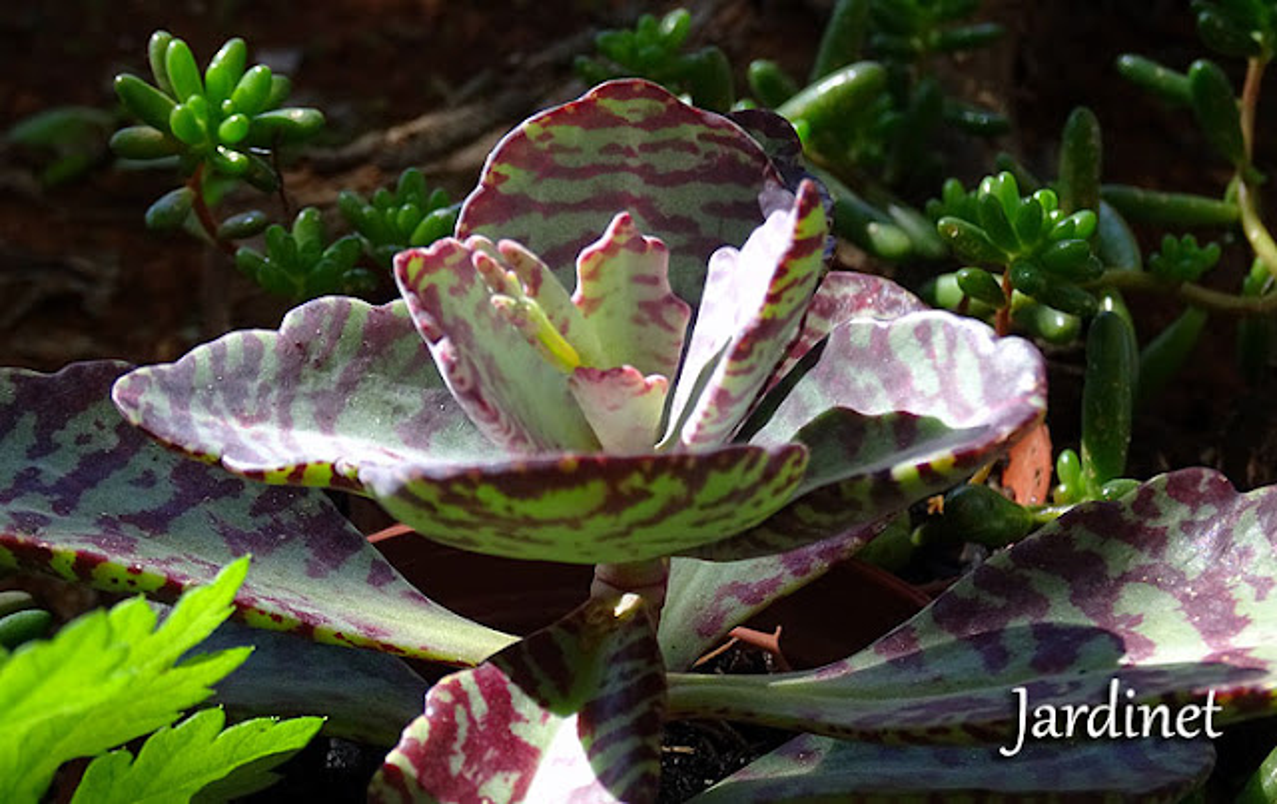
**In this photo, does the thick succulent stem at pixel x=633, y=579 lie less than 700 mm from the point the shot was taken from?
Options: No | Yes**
Yes

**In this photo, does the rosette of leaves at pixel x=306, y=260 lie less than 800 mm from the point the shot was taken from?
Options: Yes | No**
Yes

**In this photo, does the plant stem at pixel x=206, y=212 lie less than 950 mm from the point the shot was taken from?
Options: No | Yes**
Yes

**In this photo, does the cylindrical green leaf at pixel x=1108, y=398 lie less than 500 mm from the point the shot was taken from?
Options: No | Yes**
Yes

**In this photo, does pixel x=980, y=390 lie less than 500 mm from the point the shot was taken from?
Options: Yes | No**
Yes

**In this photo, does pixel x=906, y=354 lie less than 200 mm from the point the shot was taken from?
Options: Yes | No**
No

